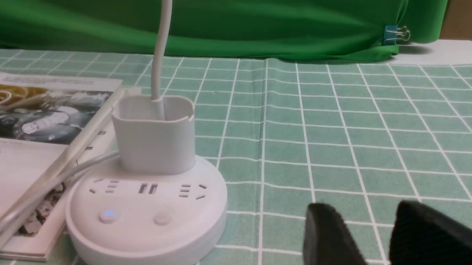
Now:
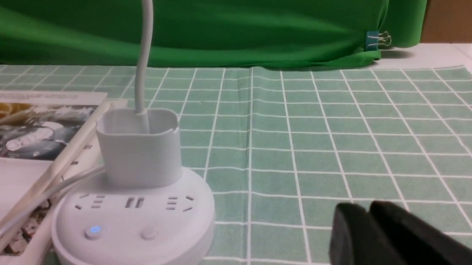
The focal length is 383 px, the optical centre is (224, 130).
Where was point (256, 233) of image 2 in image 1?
[268, 223]
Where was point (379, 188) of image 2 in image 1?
[394, 183]
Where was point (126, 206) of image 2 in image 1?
[140, 192]
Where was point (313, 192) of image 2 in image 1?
[326, 185]
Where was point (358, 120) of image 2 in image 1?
[374, 115]
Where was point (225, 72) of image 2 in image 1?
[239, 63]
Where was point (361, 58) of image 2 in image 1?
[378, 52]
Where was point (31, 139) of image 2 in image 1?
[46, 123]
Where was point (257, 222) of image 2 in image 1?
[269, 213]
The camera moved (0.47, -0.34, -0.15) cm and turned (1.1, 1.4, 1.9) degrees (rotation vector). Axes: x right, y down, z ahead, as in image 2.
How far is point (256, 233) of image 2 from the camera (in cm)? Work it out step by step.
Match in image 1: (268, 223)
Lens distortion: small
Corrected for the turn = (268, 223) rotated by (-1.1, -1.4, -1.9) degrees = (262, 229)
Parallax in x = 262 - 256 = 6 px, too small to triangulate
Estimated depth ≈ 33.6 cm
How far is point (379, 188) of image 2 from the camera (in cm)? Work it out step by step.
Match in image 1: (394, 183)
Lens distortion: small
Corrected for the turn = (394, 183) rotated by (-1.1, -1.4, -1.9) degrees = (385, 184)
Parallax in x = 385 - 379 = 6 px, too small to triangulate
Estimated depth ≈ 38.3 cm
